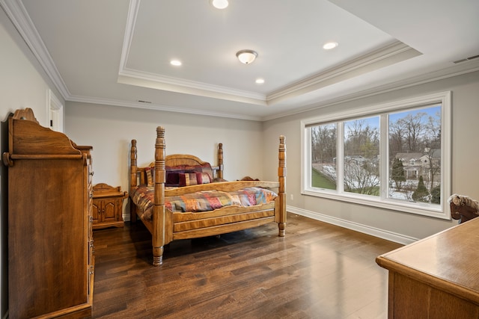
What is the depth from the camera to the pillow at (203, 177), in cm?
451.2
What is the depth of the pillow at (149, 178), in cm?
430.1
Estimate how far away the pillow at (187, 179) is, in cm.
429.3
